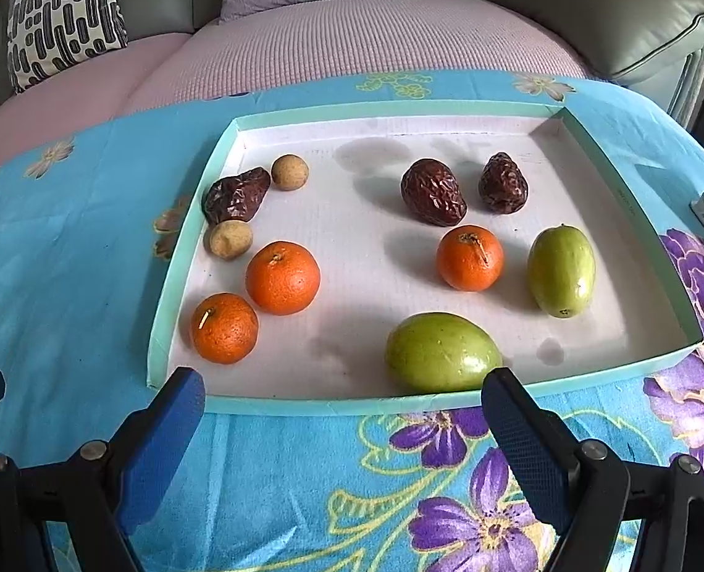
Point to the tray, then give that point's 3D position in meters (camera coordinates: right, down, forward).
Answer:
(633, 209), at (0.192, -0.049, 0.201)

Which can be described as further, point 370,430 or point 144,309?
point 144,309

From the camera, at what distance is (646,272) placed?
19.0cm

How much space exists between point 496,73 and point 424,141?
18.4 centimetres

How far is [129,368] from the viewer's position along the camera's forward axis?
188 millimetres

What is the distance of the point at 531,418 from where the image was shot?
3.21 inches

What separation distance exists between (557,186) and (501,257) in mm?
114

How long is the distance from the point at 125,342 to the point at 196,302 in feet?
0.177

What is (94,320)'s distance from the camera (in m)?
0.210

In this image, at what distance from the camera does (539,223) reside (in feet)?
0.745

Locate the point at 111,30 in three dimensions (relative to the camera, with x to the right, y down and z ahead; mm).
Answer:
(-564, -595, 603)

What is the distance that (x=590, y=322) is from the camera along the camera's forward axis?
0.600 feet

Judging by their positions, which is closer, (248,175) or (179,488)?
(179,488)

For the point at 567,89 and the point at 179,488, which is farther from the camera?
the point at 567,89

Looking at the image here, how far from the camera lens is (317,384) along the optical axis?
179 millimetres

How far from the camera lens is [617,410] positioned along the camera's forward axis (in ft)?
0.505

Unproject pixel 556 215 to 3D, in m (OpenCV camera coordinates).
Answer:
(0.141, -0.047, 0.230)

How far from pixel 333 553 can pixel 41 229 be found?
36.5 centimetres
